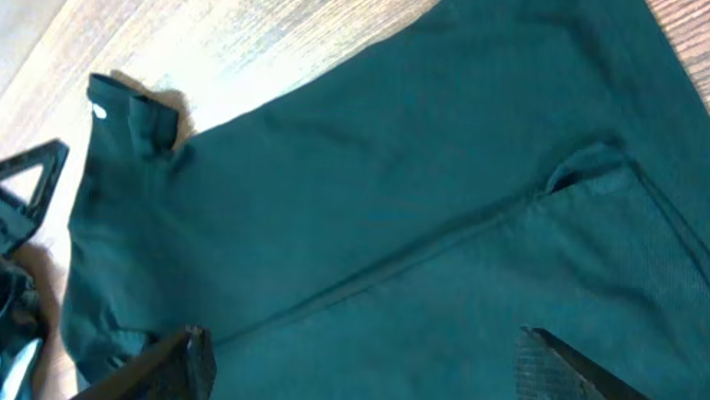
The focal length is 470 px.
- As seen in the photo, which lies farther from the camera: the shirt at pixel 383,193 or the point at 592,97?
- the shirt at pixel 383,193
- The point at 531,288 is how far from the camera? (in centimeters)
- approximately 26 centimeters
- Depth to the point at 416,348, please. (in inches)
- approximately 12 inches
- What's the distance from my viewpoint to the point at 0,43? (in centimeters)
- approximately 55 centimeters
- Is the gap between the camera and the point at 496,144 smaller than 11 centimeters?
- no
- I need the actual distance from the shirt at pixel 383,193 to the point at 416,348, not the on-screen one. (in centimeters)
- approximately 10 centimeters
